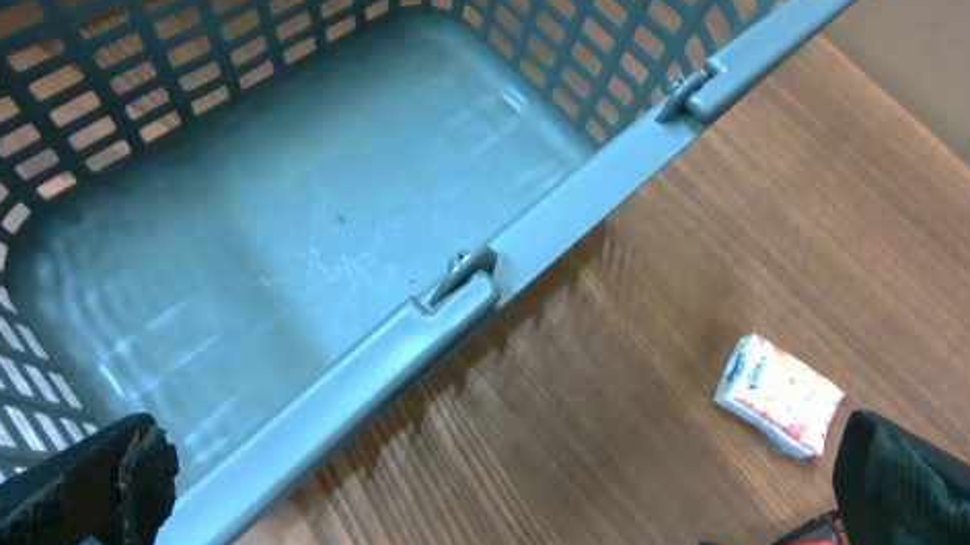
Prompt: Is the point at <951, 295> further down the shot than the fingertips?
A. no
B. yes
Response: A

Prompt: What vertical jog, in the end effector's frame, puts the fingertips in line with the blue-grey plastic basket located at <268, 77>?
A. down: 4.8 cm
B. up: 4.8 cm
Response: A

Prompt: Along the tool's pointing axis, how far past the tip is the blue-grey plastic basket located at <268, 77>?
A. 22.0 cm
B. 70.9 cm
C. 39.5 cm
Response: C

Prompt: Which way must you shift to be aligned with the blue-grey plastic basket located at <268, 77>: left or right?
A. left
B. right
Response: A

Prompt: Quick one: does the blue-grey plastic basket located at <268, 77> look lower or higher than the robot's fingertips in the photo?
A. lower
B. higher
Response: B

